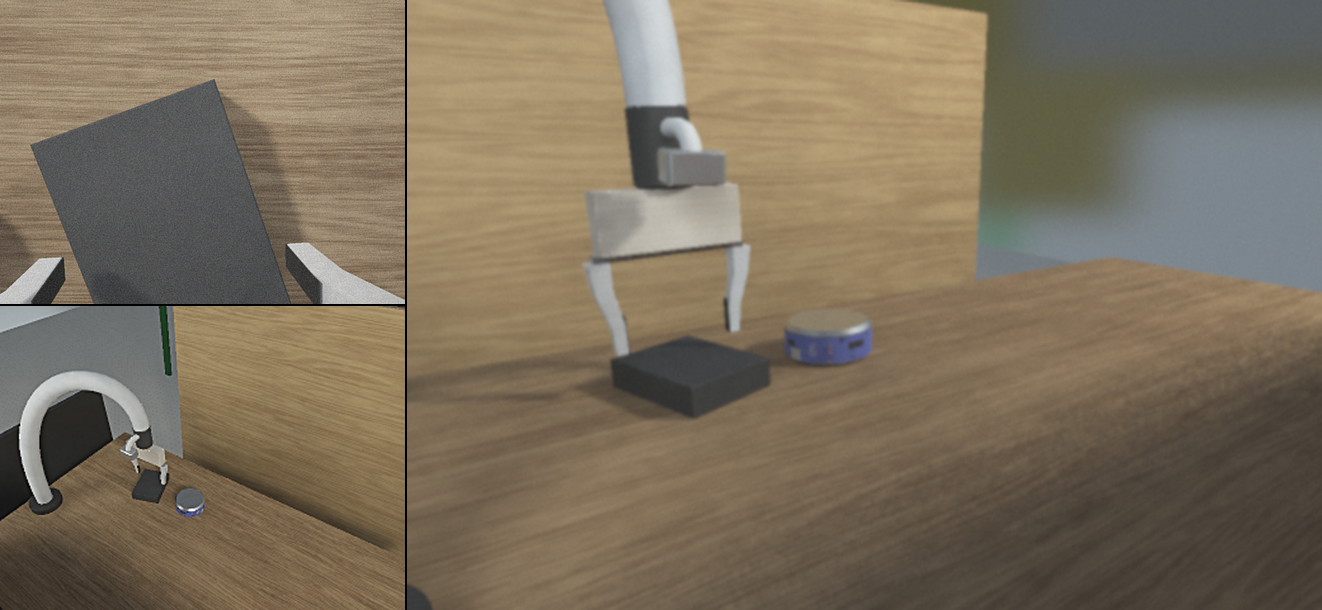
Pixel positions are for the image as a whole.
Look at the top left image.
the box forward offset from the fingertips along the tool axis: 0.014 m
the box in-plane end effector correction: 0.006 m to the left; 0.018 m up
